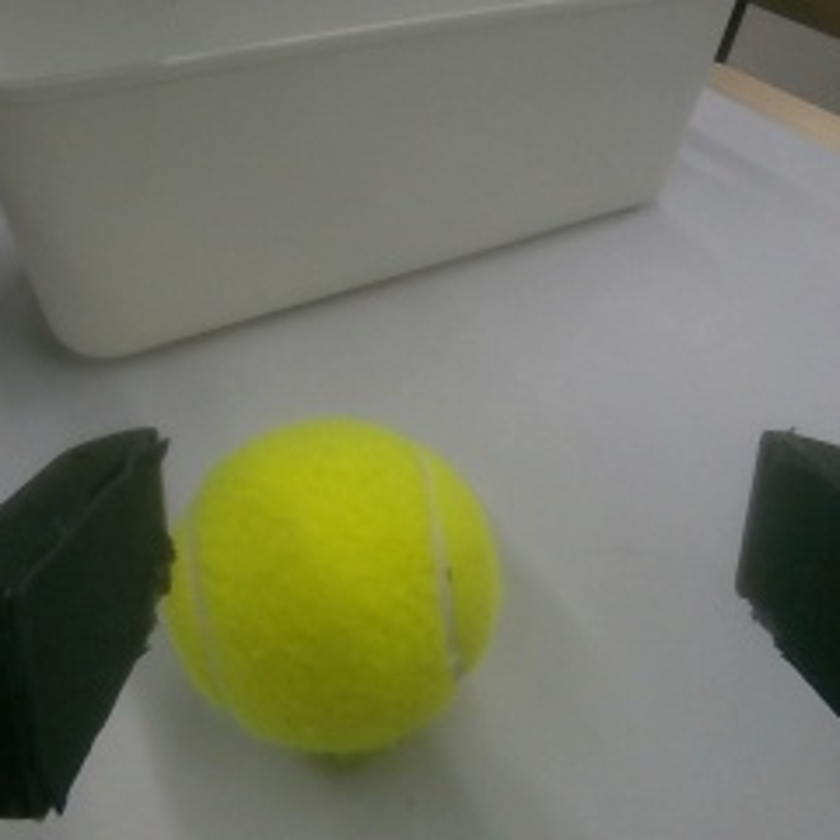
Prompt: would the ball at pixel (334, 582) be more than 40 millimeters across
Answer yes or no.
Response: Yes.

